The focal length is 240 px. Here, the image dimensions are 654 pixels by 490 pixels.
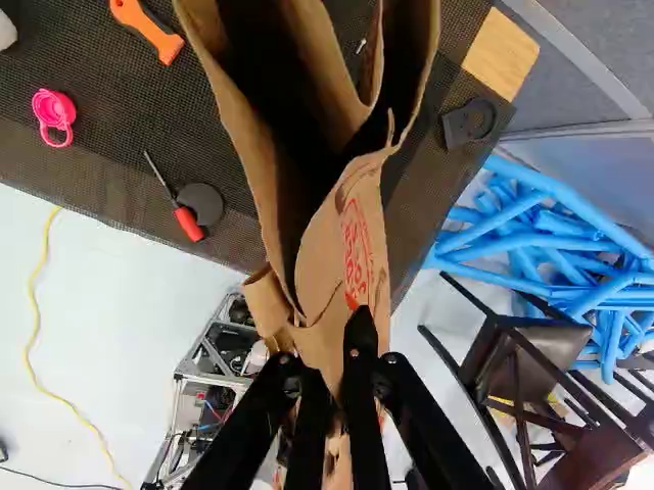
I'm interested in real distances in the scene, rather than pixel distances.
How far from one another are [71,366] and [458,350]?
2.237m

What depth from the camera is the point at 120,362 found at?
129.5 centimetres

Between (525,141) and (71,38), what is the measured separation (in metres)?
1.186

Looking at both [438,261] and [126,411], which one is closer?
[438,261]

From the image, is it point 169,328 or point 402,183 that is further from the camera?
point 169,328

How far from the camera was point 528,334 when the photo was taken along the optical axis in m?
0.946

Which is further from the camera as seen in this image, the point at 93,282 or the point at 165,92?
the point at 93,282

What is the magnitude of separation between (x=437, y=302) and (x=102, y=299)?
1736 mm

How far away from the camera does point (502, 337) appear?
938mm

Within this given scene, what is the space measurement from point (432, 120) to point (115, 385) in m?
1.949

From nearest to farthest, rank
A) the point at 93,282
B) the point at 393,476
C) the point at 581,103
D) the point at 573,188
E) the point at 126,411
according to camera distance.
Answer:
the point at 581,103, the point at 573,188, the point at 93,282, the point at 126,411, the point at 393,476

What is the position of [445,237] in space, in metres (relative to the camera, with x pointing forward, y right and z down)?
(1.164, 0.517, -0.089)

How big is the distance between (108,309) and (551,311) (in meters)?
2.122

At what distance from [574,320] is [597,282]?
0.448 m

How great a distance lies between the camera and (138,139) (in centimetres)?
40.1

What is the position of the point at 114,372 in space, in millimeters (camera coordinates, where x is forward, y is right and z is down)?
(1310, -1222, 640)

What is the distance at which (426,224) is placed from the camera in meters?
0.504

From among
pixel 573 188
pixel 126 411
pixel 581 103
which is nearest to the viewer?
pixel 581 103

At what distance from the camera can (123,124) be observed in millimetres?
390

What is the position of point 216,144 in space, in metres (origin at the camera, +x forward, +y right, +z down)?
(0.418, -0.208, -0.193)

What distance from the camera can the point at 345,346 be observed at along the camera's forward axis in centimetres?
13.4

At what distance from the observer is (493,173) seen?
113.2 cm

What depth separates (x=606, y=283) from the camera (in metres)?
1.117
